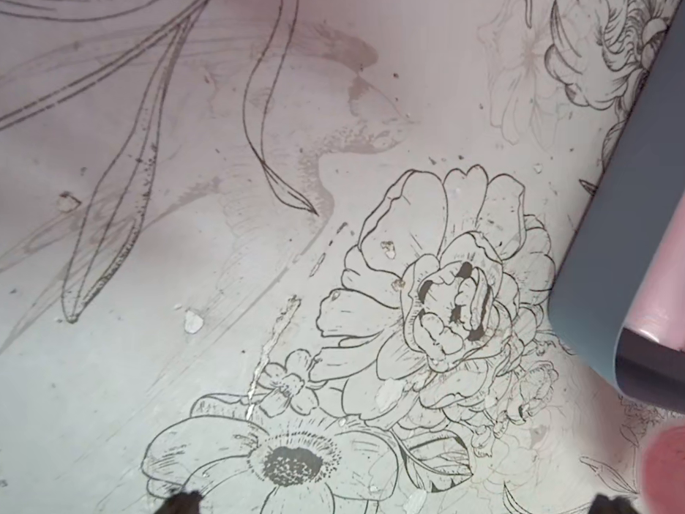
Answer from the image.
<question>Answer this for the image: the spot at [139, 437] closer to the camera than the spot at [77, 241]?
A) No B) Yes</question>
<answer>A</answer>
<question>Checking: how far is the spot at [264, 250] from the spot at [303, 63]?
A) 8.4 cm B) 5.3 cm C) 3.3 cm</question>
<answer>B</answer>
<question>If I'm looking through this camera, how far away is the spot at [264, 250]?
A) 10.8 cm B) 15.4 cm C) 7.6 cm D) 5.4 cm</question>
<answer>B</answer>
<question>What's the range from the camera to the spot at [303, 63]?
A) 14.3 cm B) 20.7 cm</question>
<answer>A</answer>
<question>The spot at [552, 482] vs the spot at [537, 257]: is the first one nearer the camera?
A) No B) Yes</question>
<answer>A</answer>
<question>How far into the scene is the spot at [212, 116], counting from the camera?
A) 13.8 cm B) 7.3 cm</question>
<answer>A</answer>
